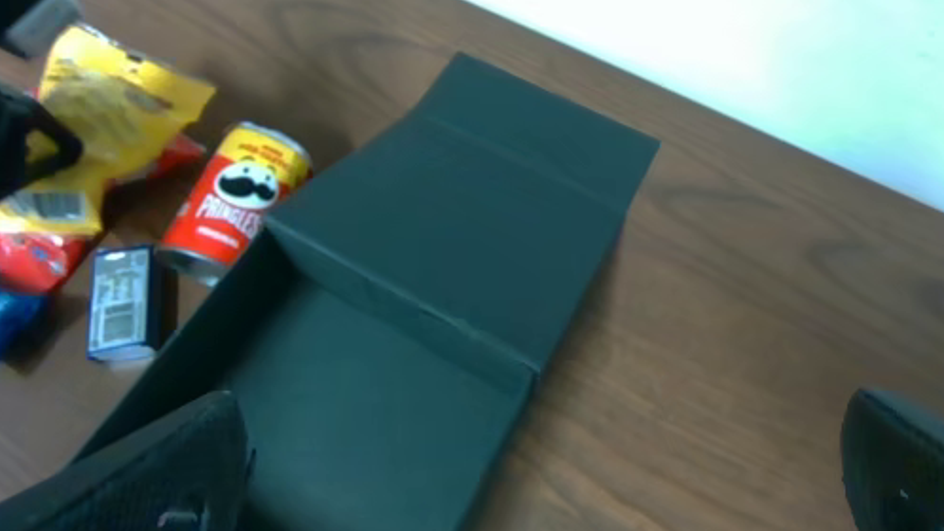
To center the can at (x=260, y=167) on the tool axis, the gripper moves 0.19 m left and 0.08 m down.
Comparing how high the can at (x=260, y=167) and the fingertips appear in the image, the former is higher.
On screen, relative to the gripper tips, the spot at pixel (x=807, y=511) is lower.
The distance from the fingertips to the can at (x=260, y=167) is 0.38 m.
